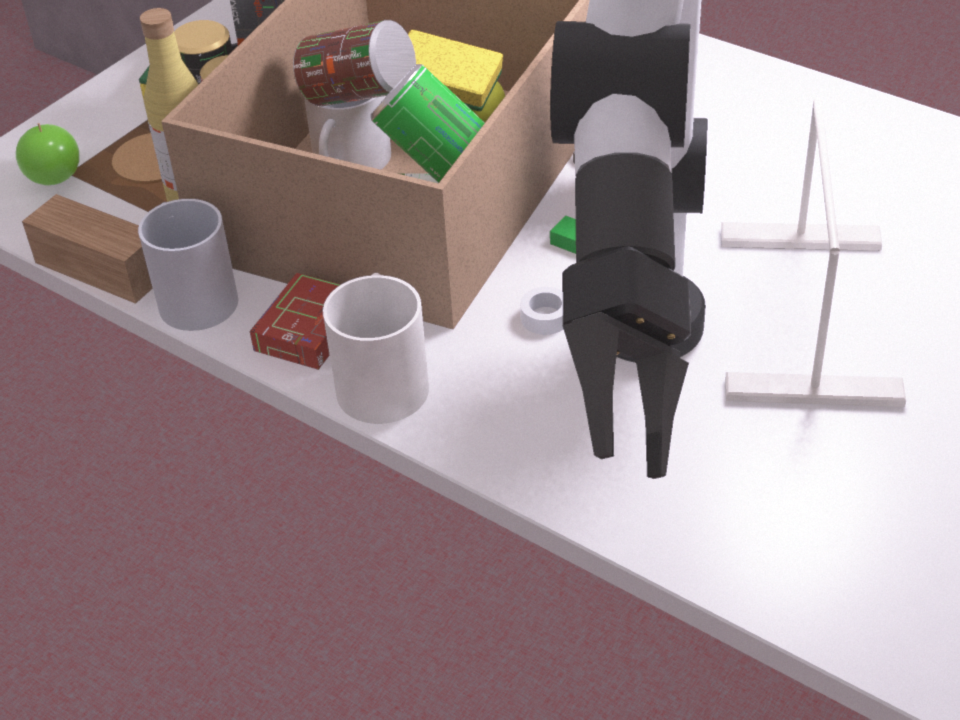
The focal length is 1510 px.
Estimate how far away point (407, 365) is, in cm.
134.9
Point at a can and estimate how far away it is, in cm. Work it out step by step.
Position in the image: (352, 63)
Edges: (294, 76), (414, 52)
Size in the image = sqrt((414 - 294)^2 + (76 - 52)^2) = 122 px
Physical size: about 12.7 cm
Distance from the camera = focal length * physical size / size in the image = 1510 * 12.7 / 122 = 157.2 cm
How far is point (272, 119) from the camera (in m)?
1.64
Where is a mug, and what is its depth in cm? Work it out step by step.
Position in the image: (190, 272)
Edges: (174, 200), (203, 329)
Size in the image = sqrt((203 - 174)^2 + (329 - 200)^2) = 132 px
Physical size: about 12.9 cm
Distance from the camera = focal length * physical size / size in the image = 1510 * 12.9 / 132 = 147.6 cm
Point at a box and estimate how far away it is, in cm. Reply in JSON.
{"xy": [296, 323], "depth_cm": 144.8}
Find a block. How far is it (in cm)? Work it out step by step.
Position in the image: (89, 247)
Edges: (77, 279), (104, 212)
Size in the image = sqrt((104 - 77)^2 + (279 - 212)^2) = 72 px
Physical size: about 7.4 cm
Distance from the camera = focal length * physical size / size in the image = 1510 * 7.4 / 72 = 155.2 cm
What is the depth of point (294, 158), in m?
1.41
